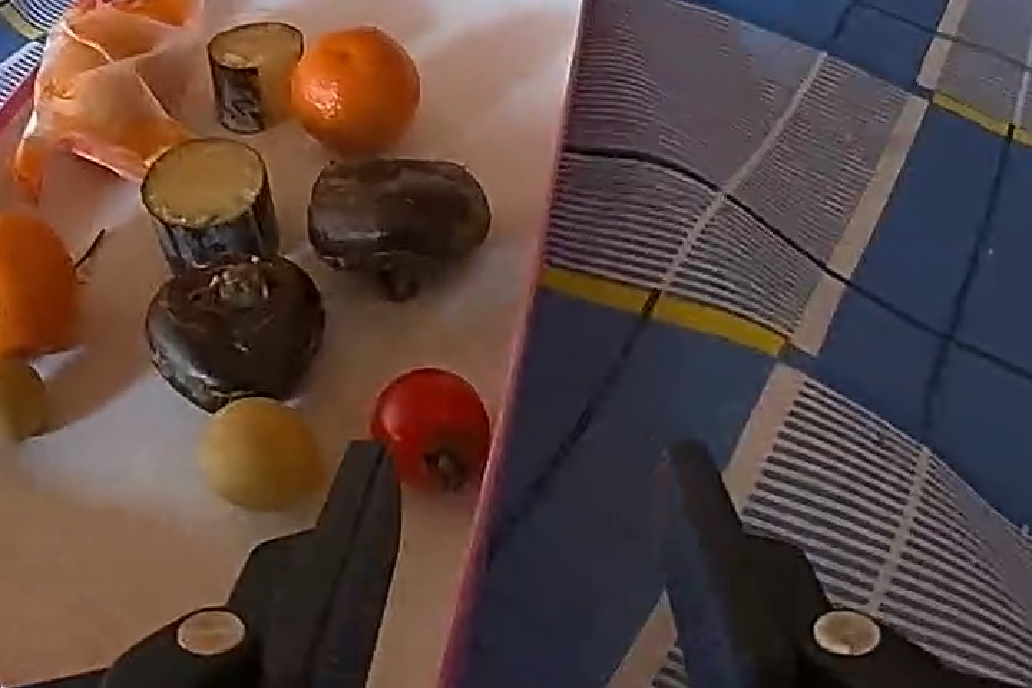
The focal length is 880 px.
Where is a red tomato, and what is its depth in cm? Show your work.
Pixel: (432, 426)
Edges: (430, 369), (430, 492)
Size in pixels = 492 - 369 = 123 px
Real size ≈ 2.7 cm
Distance = focal length × real size / size in pixels = 880 × 2.7 / 123 = 19.3 cm
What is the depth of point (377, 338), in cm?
22.3
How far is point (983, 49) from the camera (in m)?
0.325
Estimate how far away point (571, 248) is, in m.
0.245
